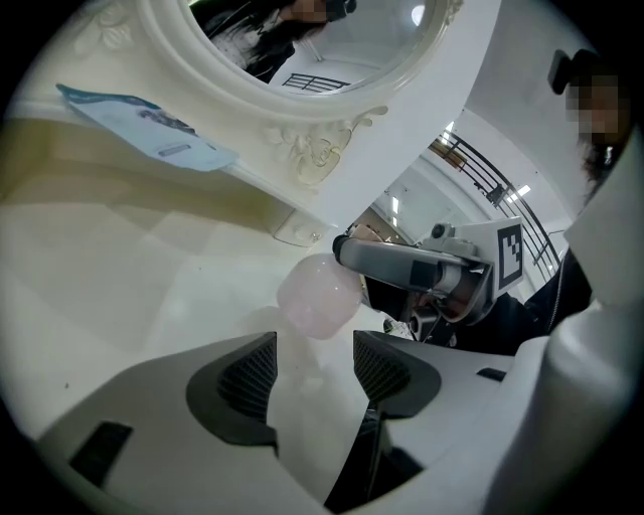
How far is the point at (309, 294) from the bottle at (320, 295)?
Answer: 9 mm.
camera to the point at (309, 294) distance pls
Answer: 114 mm.
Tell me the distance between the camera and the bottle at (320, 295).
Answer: 114 mm.
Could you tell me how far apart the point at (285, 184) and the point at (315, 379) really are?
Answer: 362 mm.
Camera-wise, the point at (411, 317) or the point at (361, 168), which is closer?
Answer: The point at (411, 317).
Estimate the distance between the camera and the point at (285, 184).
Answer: 326 mm.
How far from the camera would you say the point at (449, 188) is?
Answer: 1997 mm.
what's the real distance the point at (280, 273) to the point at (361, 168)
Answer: 452 mm.
